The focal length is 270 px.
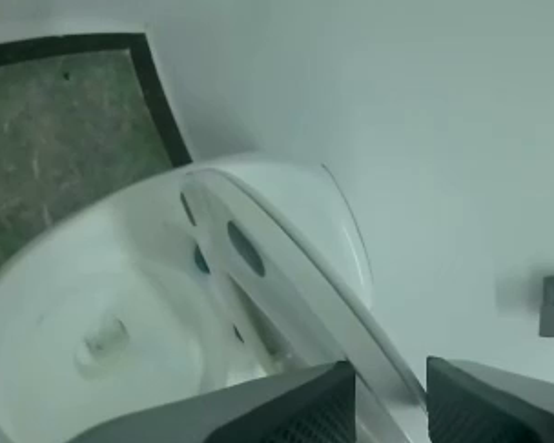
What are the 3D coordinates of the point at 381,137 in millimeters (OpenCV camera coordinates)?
(225, -193, 576)

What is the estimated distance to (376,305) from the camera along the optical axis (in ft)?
2.63

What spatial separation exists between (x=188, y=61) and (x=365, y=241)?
69.6 cm

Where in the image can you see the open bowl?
[66, 345]

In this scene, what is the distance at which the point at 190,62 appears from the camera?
743 millimetres

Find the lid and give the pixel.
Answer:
(296, 290)

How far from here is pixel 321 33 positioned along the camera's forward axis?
54.3 centimetres

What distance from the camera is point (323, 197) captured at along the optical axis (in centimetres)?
42.4

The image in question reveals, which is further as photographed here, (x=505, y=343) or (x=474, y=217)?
(x=505, y=343)

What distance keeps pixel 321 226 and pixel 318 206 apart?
32 millimetres

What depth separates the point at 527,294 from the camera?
537mm

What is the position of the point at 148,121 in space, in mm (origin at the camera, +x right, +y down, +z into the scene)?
(-415, -305, 883)

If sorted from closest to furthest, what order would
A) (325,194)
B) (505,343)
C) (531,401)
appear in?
(531,401) → (325,194) → (505,343)

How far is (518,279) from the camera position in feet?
1.75

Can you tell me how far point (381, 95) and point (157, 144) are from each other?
0.70 metres

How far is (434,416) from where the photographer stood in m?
0.09

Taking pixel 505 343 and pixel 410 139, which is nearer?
pixel 410 139

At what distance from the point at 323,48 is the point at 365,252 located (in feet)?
1.48

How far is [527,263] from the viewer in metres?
0.51
